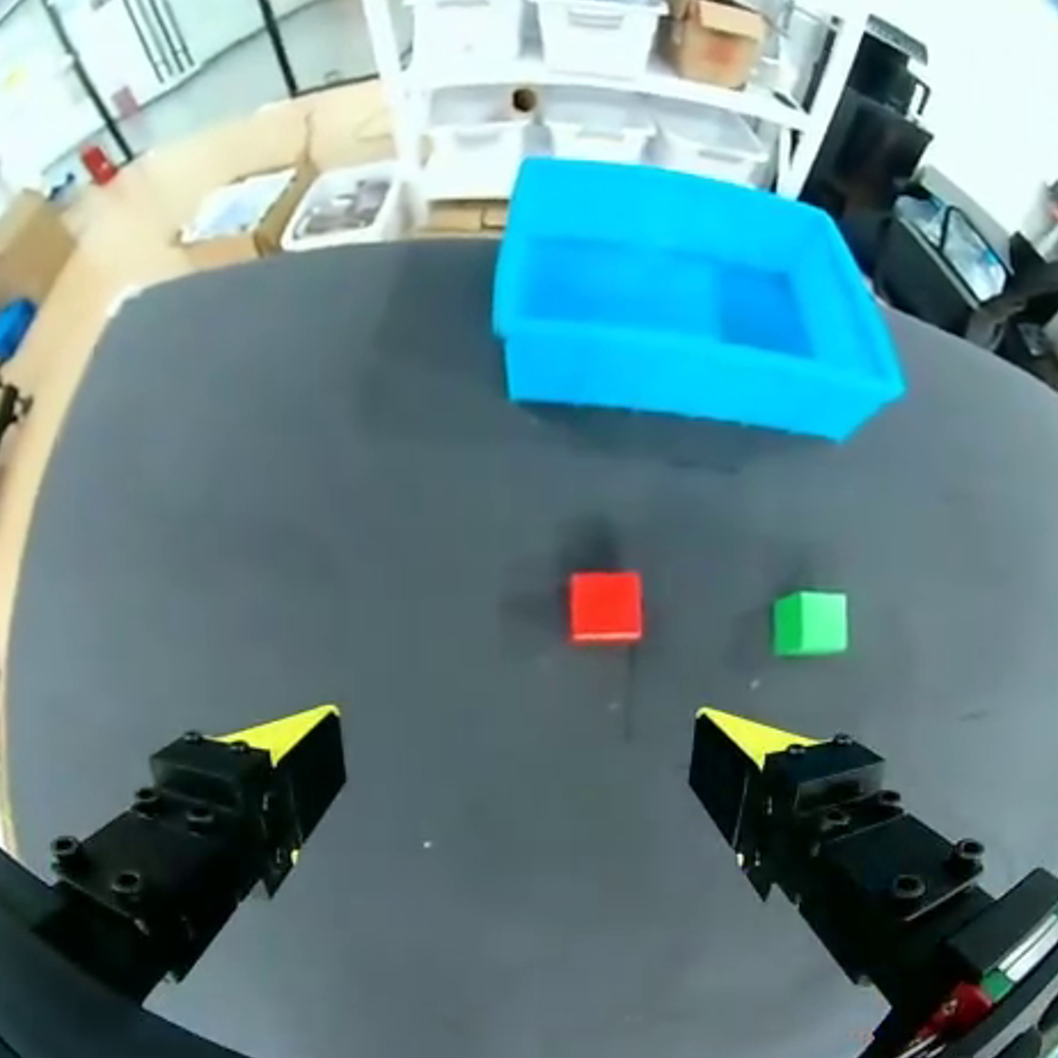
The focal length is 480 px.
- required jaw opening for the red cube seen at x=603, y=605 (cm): 3.3
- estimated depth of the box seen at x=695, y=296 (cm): 29.5
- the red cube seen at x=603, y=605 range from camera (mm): 211
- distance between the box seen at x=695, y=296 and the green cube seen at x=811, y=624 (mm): 232
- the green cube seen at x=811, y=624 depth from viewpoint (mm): 206
